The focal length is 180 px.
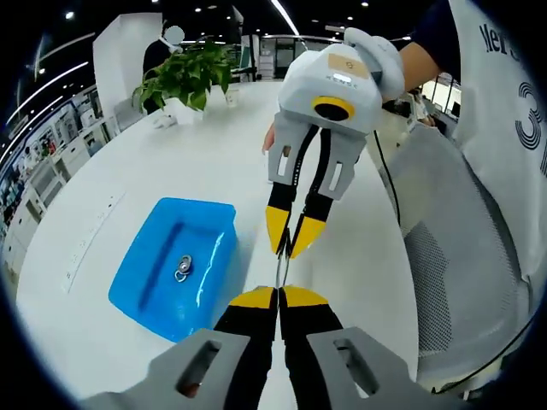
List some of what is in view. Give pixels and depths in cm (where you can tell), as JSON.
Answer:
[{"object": "grey mesh chair", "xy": [453, 256]}, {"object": "tweezers", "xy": [281, 270]}, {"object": "potted plant", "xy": [184, 77], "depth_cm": 40.7}, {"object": "container", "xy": [146, 265], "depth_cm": 18.7}]

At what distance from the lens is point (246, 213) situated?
0.278 metres

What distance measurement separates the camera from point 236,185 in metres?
0.325

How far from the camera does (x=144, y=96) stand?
38.6cm

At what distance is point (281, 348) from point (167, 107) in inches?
31.03

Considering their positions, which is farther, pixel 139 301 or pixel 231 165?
pixel 231 165

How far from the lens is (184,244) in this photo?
23.1cm

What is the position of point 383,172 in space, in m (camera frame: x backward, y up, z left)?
(-0.363, 0.077, -0.247)

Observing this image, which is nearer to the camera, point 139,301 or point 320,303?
point 320,303

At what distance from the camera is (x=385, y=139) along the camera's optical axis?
2.266 m

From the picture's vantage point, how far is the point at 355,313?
0.554ft

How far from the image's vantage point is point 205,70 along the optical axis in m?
0.427

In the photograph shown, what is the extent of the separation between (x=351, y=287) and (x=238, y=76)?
112.38 inches

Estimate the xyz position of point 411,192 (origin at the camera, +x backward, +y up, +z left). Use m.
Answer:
(-0.291, 0.027, -0.273)

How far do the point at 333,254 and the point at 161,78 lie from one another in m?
0.702

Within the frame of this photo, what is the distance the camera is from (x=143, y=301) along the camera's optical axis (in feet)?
0.528

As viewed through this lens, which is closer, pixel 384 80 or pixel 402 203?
pixel 384 80
